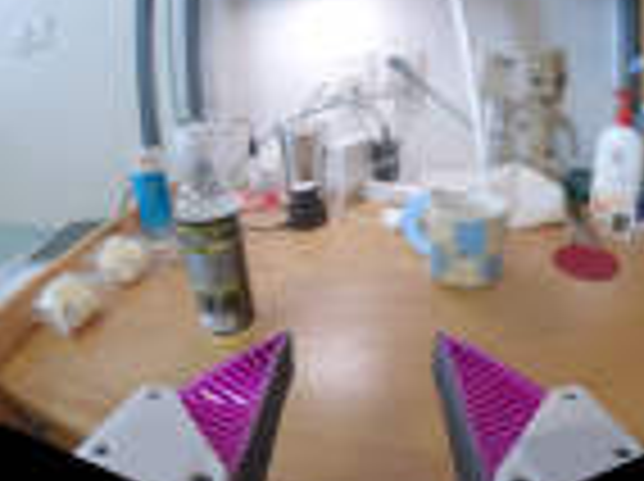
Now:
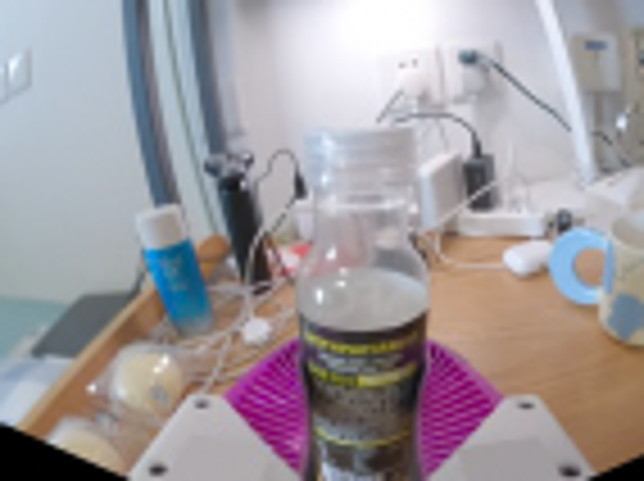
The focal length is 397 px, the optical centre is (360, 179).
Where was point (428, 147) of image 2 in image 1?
[356, 129]
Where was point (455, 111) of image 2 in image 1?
[378, 103]
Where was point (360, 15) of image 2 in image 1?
[315, 21]
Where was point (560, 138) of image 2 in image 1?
[464, 134]
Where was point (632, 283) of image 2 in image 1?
[438, 235]
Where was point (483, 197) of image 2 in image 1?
[379, 170]
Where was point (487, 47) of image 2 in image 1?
[413, 55]
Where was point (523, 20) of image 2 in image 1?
[448, 36]
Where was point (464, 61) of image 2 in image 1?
[392, 64]
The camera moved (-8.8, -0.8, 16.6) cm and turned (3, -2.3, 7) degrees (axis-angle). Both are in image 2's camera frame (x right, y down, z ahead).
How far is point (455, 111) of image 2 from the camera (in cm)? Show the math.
Same point in image 1: (378, 103)
Lens distortion: small
With the camera's turn undone = (378, 103) rotated by (-3, 2.3, -7) degrees = (386, 122)
Shift in x = 386 - 455 = -69 px
Pixels from centre = 386 - 360 = 26 px
Depth = (focal length * move right - pixels from centre * move ahead) / shift = (397 * (-8.8) - 26 * 16.6) / (-69) = (-3493.6 - 431.6) / (-69) = -3925.2 / (-69) = 56.9 cm
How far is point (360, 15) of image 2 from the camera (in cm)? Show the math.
Same point in image 1: (315, 21)
Lens distortion: too large to triangulate
Depth ~ 54.3 cm
